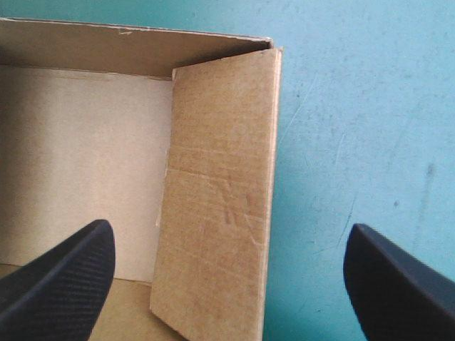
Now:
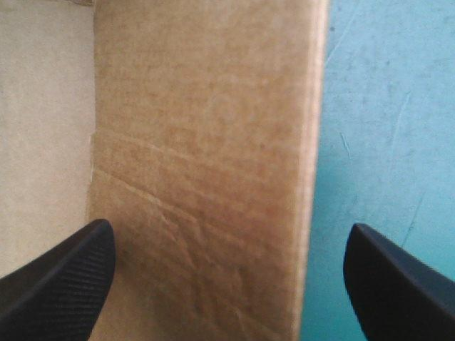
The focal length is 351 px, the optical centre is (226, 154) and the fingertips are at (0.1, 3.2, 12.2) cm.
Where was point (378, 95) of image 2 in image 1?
[325, 135]
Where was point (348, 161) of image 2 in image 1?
[309, 174]
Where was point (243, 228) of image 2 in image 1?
[247, 178]
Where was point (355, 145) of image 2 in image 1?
[313, 164]
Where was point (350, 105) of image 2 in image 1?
[309, 140]
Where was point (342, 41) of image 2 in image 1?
[304, 102]
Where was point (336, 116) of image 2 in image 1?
[302, 146]
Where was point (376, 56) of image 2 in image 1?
[323, 111]
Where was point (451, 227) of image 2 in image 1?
[374, 216]
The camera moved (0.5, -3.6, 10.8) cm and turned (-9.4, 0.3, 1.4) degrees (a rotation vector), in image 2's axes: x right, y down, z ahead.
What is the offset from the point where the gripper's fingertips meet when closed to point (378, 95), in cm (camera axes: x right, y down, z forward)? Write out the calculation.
Same point in image 1: (325, 135)
Lens distortion: small
With the camera's turn undone = (325, 135) rotated by (9.4, -0.3, -1.4) degrees = (324, 74)
Shift in x = 324 − 378 = -54 px
Pixels from centre = 324 − 226 = 98 px
Depth = (focal length × move right − pixels from centre × move ahead) ÷ shift = (351 × 0.5 − 98 × 10.8) ÷ (-54) = (175.5 − 1058.4) ÷ (-54) = -882.9 ÷ (-54) = 16.3 cm
Right of the camera = (x − centre x) × depth ÷ focal length = (378 − 226) × 16.3 ÷ 351 = 7.1 cm
Down from the camera = (y − centre y) × depth ÷ focal length = (95 − 154) × 16.3 ÷ 351 = -2.7 cm
Offset = (right, down, depth) − fingertips = (7.1, -2.7, 16.3) − (0.1, 3.2, 12.2) = (7.0, -5.9, 4.1) cm
Between the fingers? no
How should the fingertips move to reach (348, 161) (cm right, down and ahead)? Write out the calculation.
Same point in image 1: (309, 174)
Lens distortion: small
With the camera's turn undone = (309, 174) rotated by (9.4, -0.3, -1.4) degrees = (307, 114)
Shift in y = 114 − 161 = -47 px
Pixels from centre = 114 − 154 = -40 px
Depth = (focal length × move down − pixels from centre × move ahead) ÷ shift = (351 × (-3.6) − (-40) × 10.8) ÷ (-47) = (-1263.6 − (-432)) ÷ (-47) = -831.6 ÷ (-47) = 17.7 cm
Right of the camera = (x − centre x) × depth ÷ focal length = (348 − 226) × 17.7 ÷ 351 = 6.2 cm
Down from the camera = (y − centre y) × depth ÷ focal length = (161 − 154) × 17.7 ÷ 351 = 0.4 cm
Offset = (right, down, depth) − fingertips = (6.2, 0.4, 17.7) − (0.1, 3.2, 12.2) = (6.1, -2.8, 5.5) cm
Between the fingers? no
